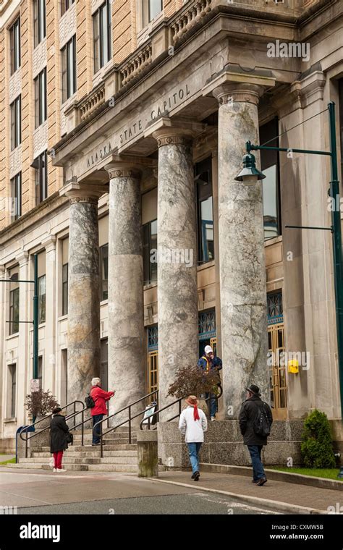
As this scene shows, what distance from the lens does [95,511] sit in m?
14.0

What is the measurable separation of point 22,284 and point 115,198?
1683 centimetres

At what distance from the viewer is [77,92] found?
37781mm

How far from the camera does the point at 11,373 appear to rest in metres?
45.6

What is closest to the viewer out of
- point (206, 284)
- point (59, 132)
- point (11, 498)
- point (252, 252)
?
point (11, 498)

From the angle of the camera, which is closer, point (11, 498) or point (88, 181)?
point (11, 498)

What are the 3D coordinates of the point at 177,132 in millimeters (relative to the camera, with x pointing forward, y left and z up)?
(25375, -172, 3987)

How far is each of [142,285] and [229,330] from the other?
7367 mm

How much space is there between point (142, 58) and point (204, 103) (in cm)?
403

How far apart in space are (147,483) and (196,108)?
10.9 meters

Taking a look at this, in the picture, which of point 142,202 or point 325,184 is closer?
point 325,184

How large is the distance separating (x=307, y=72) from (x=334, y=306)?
6018 millimetres

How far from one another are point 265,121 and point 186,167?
252 cm

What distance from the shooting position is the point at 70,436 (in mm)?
22844

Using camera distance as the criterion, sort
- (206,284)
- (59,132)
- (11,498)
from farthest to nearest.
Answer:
(59,132) > (206,284) > (11,498)

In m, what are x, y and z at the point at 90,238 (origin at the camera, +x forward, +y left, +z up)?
(31.27, 2.81, 1.26)

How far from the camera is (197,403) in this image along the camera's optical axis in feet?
68.7

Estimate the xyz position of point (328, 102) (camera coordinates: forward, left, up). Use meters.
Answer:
(22.09, -3.82, 4.21)

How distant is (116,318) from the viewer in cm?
2775

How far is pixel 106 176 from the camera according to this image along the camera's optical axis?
3048 centimetres

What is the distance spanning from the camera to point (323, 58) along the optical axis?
22344mm

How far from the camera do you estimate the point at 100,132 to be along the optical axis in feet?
94.8

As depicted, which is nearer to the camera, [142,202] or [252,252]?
[252,252]
